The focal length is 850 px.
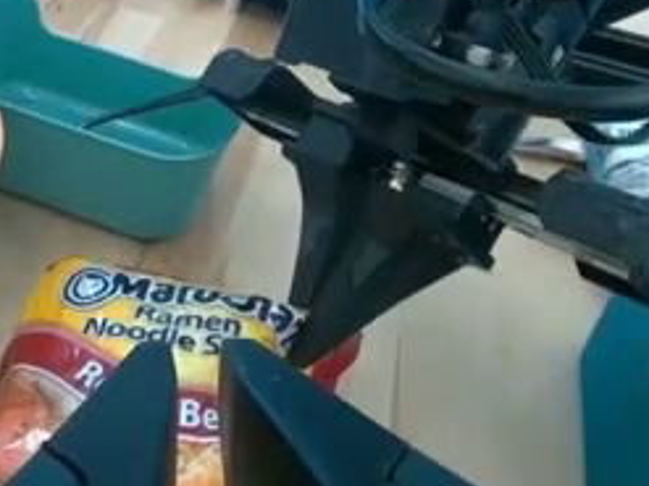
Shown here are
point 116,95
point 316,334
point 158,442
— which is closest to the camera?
point 158,442

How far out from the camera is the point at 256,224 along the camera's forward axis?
1.416 feet

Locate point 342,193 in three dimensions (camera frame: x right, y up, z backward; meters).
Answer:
(0.005, 0.018, -0.316)

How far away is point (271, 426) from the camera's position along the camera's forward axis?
0.082m

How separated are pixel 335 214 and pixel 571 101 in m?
0.111

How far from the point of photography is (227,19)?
57.9cm

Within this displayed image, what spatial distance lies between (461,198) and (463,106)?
0.030 metres

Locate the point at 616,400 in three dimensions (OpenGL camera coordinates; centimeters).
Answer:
(11.0, -6.1, -36.5)

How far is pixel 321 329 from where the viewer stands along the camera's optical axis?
0.313 m

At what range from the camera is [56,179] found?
373 mm

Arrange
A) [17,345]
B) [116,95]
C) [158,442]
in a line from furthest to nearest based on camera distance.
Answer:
[116,95] > [17,345] > [158,442]

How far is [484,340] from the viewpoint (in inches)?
16.42

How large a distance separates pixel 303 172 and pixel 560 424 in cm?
16.4

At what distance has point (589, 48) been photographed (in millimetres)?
644

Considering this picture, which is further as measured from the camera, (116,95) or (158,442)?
(116,95)

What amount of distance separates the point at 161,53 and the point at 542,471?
32.2 cm

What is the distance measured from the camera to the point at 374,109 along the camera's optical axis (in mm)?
308

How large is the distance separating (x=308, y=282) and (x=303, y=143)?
51 mm

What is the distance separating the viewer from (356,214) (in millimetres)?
317

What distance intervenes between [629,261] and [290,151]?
118 millimetres

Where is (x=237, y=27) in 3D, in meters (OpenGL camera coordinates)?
(-0.059, 0.145, -0.573)
